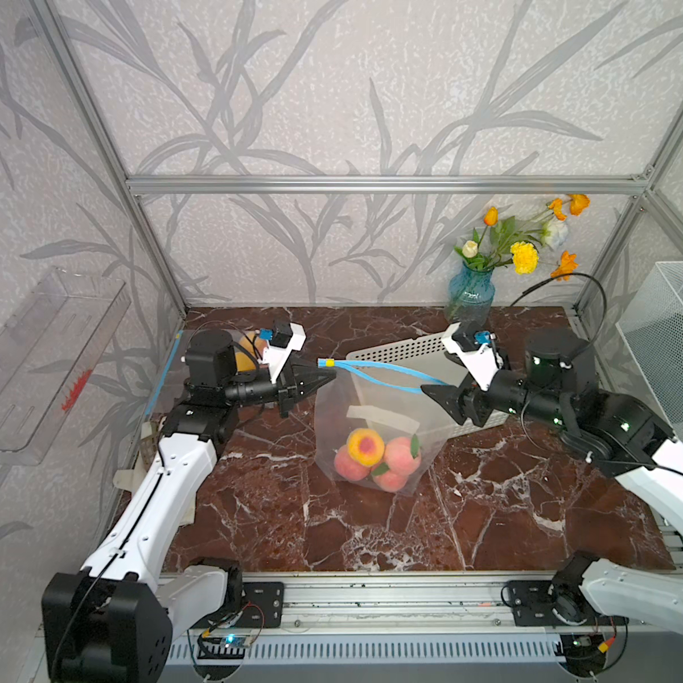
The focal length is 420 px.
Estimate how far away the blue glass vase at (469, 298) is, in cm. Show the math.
True size ≈ 12.0 cm
Edge pixels: (447, 292), (491, 303)
Size in the image = sqrt((491 - 447)^2 + (303 - 292)^2) = 45 px
Depth = focal length * true size / size in the image = 420 * 12.0 / 45 = 112.0 cm
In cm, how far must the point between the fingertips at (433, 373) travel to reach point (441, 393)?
7.3
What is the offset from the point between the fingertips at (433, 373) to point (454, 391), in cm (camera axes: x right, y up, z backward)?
1.4, -1.8, 8.7
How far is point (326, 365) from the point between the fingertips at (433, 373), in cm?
17.0
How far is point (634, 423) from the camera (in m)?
0.450
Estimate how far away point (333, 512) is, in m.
0.862
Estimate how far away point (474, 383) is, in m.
0.554
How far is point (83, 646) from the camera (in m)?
0.403
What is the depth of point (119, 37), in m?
0.759
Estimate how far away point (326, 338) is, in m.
1.167
